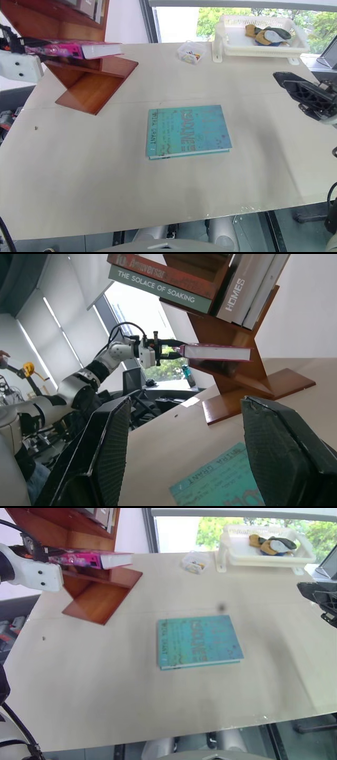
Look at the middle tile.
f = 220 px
The book at x=215, y=352 lies at roughly 51.5 centimeters from the camera.
The camera is separated from the spot at x=62, y=402 by 49.7 centimeters.
Looking through the camera, the spot at x=284, y=447 is about 6.5 centimeters away.
Of the spot at x=235, y=328 and the spot at x=285, y=374, the one farther from the camera is the spot at x=285, y=374.
Measured from the camera, the spot at x=239, y=453 is 40.2 centimeters away.
Relative to the camera, the spot at x=210, y=494 sits at a depth of 34.4 centimeters.
The 3D distance between the spot at x=210, y=494 and the book at x=215, y=352 comes to 30.0 centimeters.
